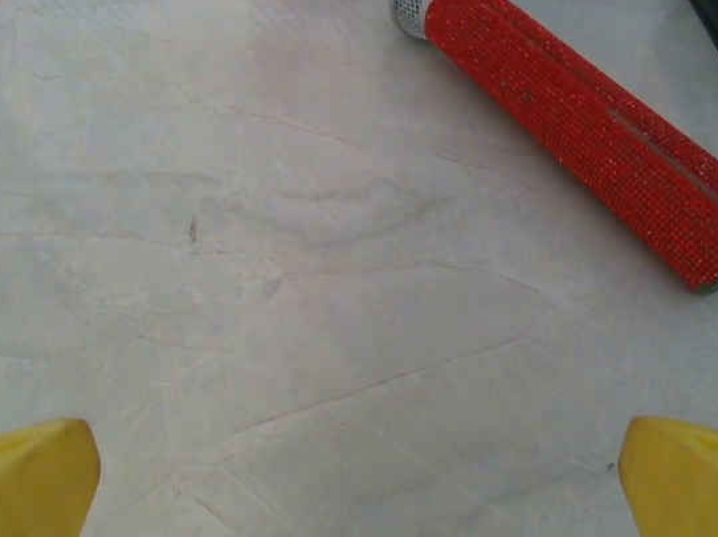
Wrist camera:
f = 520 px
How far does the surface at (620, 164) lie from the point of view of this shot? 7.8 inches
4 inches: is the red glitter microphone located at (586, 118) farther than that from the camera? yep
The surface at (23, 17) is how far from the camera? 11.6 inches
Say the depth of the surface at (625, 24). 13.0 inches
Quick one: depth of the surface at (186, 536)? 5.5 inches
